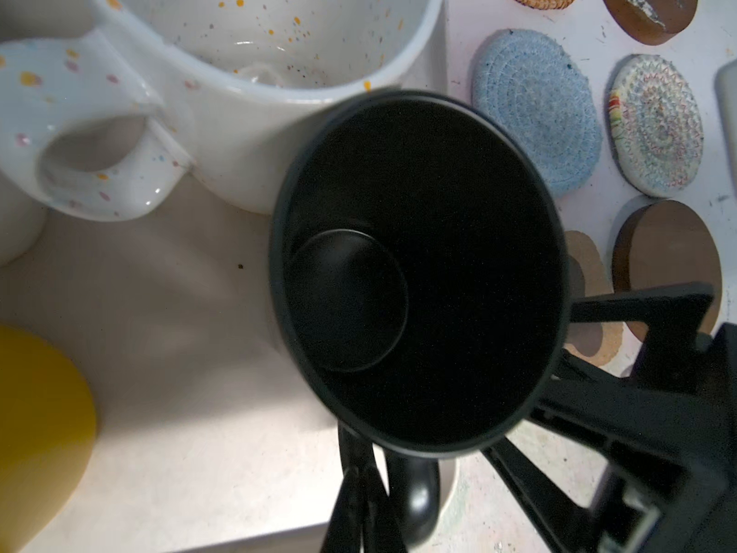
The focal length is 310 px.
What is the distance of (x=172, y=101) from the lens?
7.4cm

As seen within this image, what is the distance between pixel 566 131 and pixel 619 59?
9.7 cm

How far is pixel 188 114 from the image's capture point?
76mm

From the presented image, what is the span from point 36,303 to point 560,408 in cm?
19.4

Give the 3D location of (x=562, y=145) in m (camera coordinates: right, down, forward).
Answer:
(0.134, -0.083, 0.227)

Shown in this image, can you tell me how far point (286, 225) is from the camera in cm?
6.9

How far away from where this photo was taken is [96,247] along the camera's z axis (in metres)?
0.132

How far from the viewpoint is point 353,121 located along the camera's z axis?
0.076 m

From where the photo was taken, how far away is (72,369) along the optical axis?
0.380ft

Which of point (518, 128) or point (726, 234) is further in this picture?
point (726, 234)

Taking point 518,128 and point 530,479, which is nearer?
point 530,479

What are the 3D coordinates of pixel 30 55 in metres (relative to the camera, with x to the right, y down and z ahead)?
(-0.067, -0.041, 0.063)

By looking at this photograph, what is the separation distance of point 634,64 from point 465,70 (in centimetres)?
15.2

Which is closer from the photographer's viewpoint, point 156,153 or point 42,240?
point 156,153

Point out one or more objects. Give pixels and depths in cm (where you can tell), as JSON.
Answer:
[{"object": "flat beige rectangular tray", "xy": [197, 383], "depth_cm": 13.8}, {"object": "matte black ceramic mug", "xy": [417, 268]}]

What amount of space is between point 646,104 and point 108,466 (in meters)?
0.410

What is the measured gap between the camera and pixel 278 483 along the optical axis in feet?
0.478

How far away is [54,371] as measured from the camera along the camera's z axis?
106 millimetres
